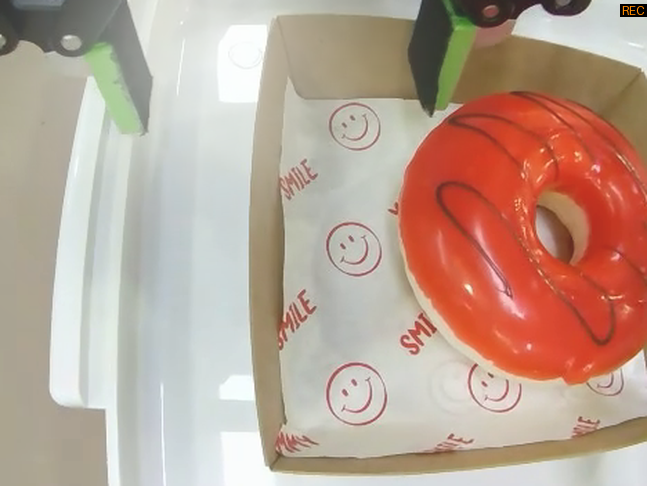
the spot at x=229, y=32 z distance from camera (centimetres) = 17.5
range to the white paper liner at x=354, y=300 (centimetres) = 14.6
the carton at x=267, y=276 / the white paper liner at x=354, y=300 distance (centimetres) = 2.7
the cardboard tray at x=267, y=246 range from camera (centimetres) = 13.8
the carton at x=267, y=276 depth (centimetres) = 13.6
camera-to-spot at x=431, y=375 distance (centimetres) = 14.2
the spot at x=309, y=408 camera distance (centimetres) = 13.5
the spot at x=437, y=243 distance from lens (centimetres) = 12.5
